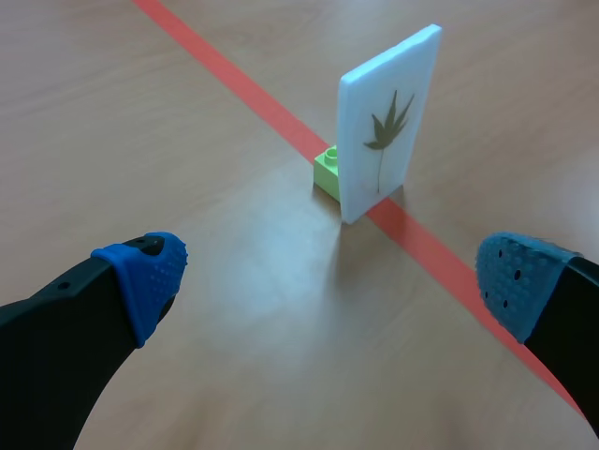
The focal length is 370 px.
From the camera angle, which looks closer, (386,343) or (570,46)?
(386,343)

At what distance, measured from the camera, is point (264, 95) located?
26.5 cm

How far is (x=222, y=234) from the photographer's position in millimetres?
200

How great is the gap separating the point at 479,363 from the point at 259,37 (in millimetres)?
286

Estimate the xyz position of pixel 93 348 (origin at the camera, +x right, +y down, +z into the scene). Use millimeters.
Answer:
(-45, 25, 78)

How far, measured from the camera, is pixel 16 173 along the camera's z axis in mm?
221

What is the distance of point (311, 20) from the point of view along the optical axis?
321 millimetres

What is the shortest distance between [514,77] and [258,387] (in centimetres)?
28.7

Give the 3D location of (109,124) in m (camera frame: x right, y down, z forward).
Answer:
(-0.130, -0.072, 0.246)

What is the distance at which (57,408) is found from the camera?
0.068 m

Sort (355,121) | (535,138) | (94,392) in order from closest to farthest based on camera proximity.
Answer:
(94,392) → (355,121) → (535,138)

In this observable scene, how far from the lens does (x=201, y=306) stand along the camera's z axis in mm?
178

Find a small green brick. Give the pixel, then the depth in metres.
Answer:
[328, 171], 0.205 metres

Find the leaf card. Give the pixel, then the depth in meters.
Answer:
(388, 127), 0.168 meters

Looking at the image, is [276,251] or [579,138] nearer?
[276,251]

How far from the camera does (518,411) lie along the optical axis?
15.5 cm

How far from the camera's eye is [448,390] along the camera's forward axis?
0.521 feet

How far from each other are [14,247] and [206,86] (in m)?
0.160

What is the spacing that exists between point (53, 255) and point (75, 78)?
15.6 centimetres
